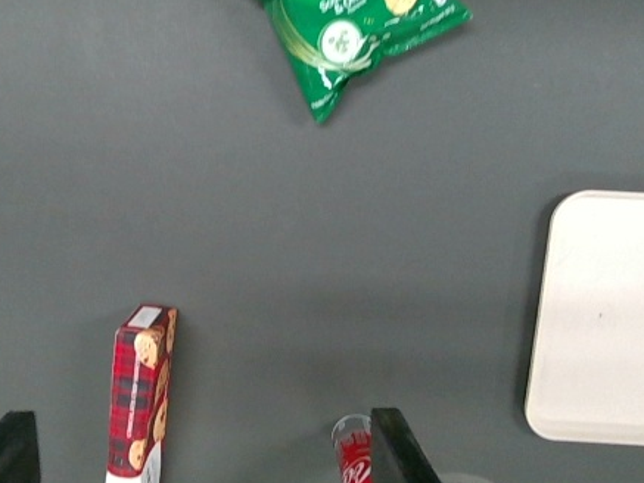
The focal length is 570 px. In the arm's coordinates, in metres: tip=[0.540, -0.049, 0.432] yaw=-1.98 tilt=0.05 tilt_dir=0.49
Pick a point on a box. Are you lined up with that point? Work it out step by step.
Box: pixel (143, 346)
Going straight down, the gripper lands at: (245, 223)
Offset right in the picture ~ -0.091 m
Offset up in the picture ~ -0.103 m
Picture right, in the arm's axes = (cos(yaw), sin(yaw)) = (cos(-1.98), sin(-1.98)) = (-0.398, -0.917)
Picture up, in the arm's axes = (-sin(yaw), cos(yaw)) = (0.917, -0.398)
Move = offset right * picture right + offset up * picture up = -0.091 * (-0.398, -0.917) + (-0.103) * (0.917, -0.398) = (-0.058, 0.124) m
Target = tip + move = (0.540, -0.049) + (-0.058, 0.124) = (0.482, 0.075) m
Length of the move = sqrt((-0.058)**2 + 0.124**2) = 0.137 m
Lined up (within 0.02 m)? 0.137 >= 0.02, so no
